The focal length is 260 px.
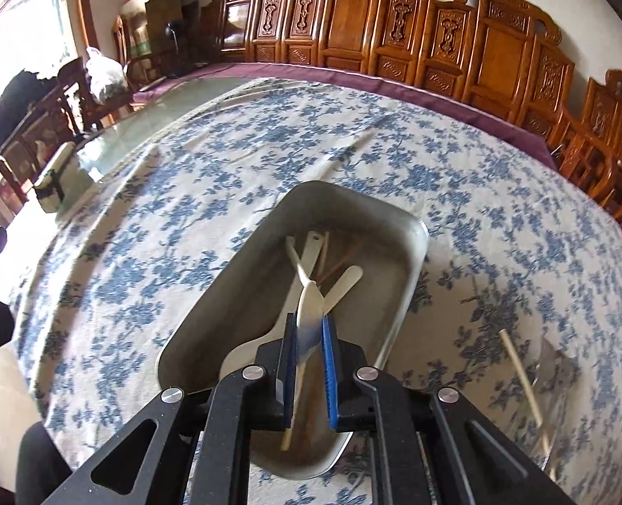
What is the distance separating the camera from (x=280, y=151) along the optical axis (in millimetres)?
353

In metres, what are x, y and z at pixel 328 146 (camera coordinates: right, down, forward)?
(0.026, -0.154, 0.361)

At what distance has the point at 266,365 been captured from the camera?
85mm

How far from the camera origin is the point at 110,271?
0.23 meters

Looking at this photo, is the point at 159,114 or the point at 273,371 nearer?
the point at 273,371

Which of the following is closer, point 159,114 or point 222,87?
point 159,114

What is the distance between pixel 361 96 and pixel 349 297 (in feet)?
1.58

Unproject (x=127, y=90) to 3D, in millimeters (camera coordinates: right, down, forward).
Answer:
(-1131, -1010, 1087)

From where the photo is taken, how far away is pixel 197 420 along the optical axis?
6.2cm

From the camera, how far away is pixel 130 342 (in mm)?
189

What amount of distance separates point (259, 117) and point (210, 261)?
31.9cm

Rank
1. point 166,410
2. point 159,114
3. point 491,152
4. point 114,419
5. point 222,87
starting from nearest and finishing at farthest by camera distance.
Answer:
point 166,410, point 114,419, point 491,152, point 159,114, point 222,87

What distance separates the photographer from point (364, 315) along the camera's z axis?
0.682 ft

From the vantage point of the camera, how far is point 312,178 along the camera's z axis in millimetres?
313

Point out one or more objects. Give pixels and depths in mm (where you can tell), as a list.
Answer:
- clear wrapper (560, 366)
- fork (309, 312): 127 mm

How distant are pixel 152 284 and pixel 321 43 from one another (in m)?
1.31

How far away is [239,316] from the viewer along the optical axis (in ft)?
0.68

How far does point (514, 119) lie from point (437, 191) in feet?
3.20
